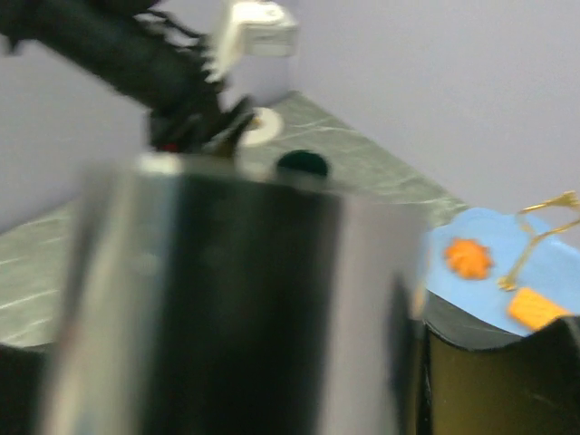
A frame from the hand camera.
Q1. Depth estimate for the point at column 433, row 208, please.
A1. Roughly 651mm from the viewpoint.

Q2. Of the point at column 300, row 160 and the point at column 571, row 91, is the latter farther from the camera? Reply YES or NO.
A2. NO

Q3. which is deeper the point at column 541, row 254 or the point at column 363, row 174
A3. I think the point at column 363, row 174.

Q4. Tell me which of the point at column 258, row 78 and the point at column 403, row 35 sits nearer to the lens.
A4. Looks like the point at column 403, row 35.

